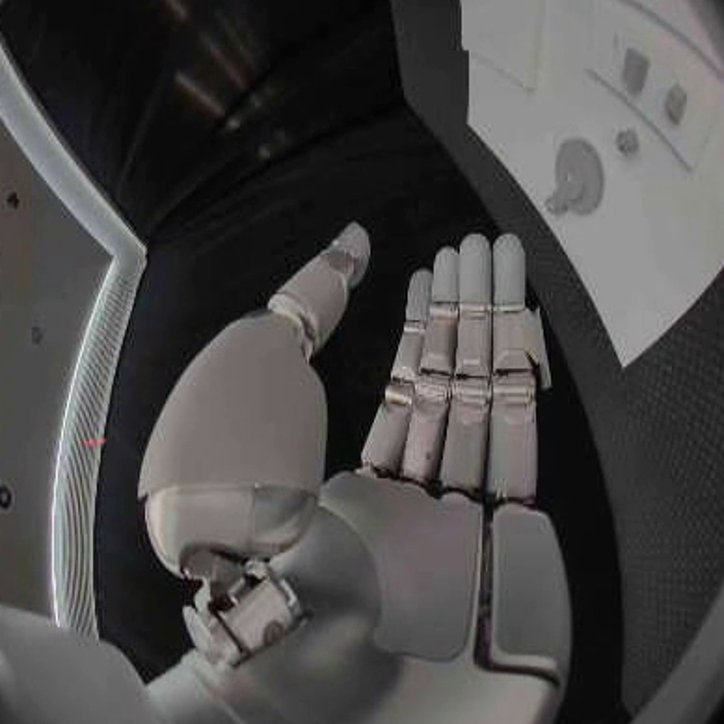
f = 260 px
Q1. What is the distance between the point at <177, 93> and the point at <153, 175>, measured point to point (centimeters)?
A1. Roughly 52.1 cm in a straight line.

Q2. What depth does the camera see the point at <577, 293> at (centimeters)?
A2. Maybe 21.2 cm.

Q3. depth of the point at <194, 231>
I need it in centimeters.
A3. Approximately 133.9 cm.

